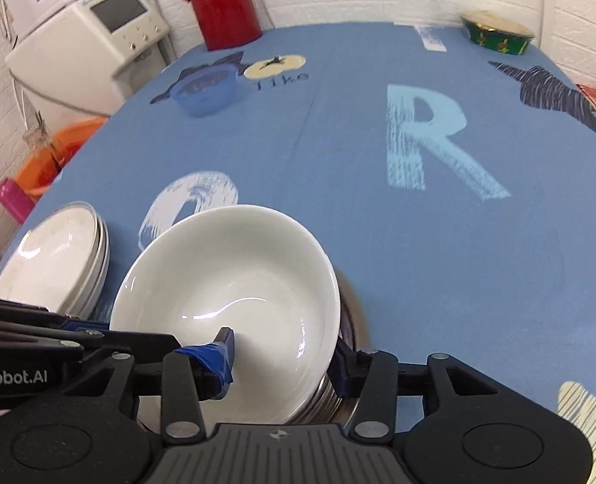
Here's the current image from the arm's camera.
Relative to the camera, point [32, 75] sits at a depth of 23.0 in.
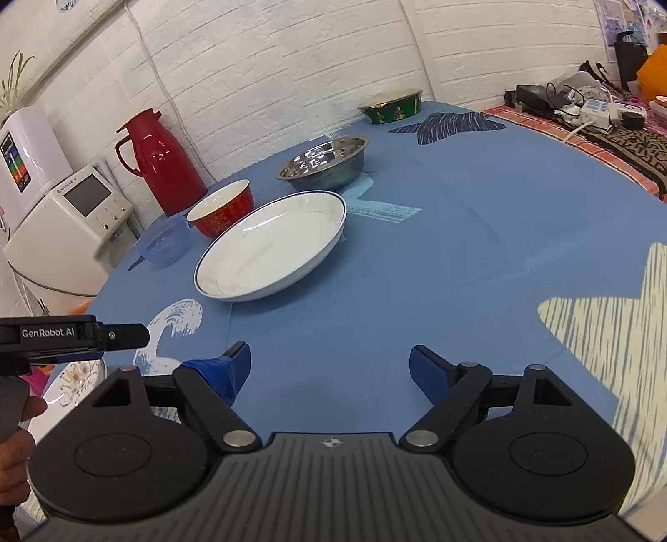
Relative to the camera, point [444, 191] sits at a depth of 12.4 in.
